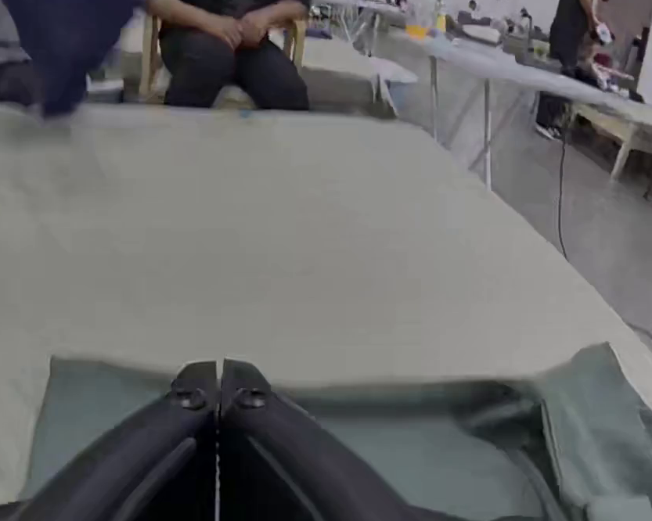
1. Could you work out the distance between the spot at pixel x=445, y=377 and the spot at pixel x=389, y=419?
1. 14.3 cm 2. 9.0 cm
2. 9.0 cm
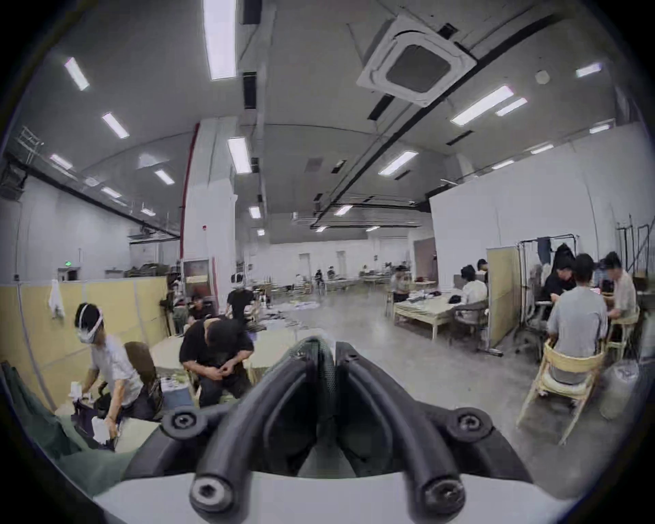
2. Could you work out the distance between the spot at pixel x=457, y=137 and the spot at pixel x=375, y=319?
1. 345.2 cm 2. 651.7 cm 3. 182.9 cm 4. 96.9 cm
2. 651.7 cm
